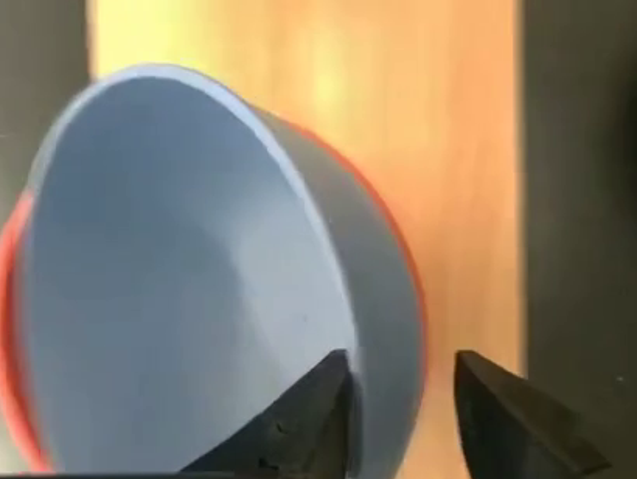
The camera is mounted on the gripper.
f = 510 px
After a 0.042 m push forward along its pointing axis, is the end effector still shy of the tilted grey-blue bowl at pixel (168, 294)? Answer yes or no.
Yes
Should the end effector go left or right so it's aligned with the tilted grey-blue bowl at pixel (168, 294)?
Left
